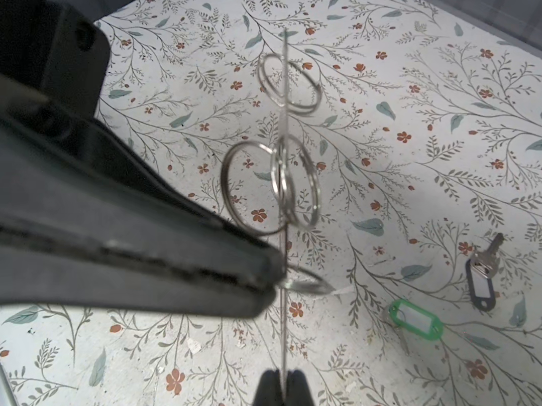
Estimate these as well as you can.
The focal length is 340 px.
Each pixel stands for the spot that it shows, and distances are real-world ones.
What's the as-the-crow-flies distance from the spot at (511, 270) to the spot at (151, 54)?
Answer:
0.540 m
how far away is the spot at (404, 276) from the camera in this shot
Answer:
0.332 m
Which is the more faraway one, the spot at (328, 114) or the spot at (511, 270)?
Answer:
The spot at (328, 114)
Please compute the straight-line distance between the spot at (328, 114) and the spot at (263, 194).
Answer:
0.139 m
Is it the case that the spot at (507, 177) is closer to the camera than the spot at (151, 54)? (yes/no)
Answer:
Yes
Is the spot at (206, 394) or is the spot at (263, 194) the farther one from the camera?
Answer:
The spot at (263, 194)
Please determine how far apart the spot at (507, 177) and the spot at (404, 276) are.
Answer:
0.169 m
